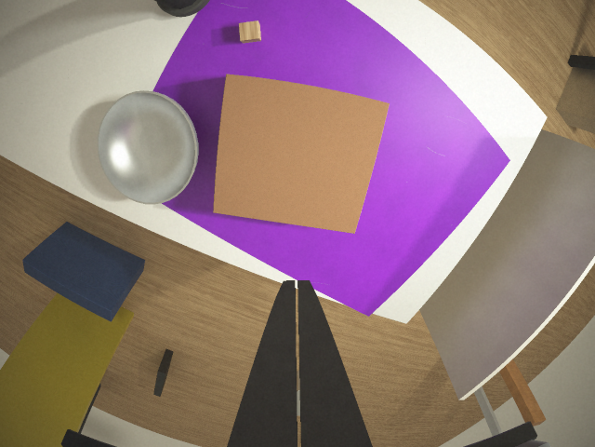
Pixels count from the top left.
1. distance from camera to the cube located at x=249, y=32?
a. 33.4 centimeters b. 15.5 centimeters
a
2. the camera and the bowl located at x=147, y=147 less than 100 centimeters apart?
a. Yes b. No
a
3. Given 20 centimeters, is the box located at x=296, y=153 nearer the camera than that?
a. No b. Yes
a
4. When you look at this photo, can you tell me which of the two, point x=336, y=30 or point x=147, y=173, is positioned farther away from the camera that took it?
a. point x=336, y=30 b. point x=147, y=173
b
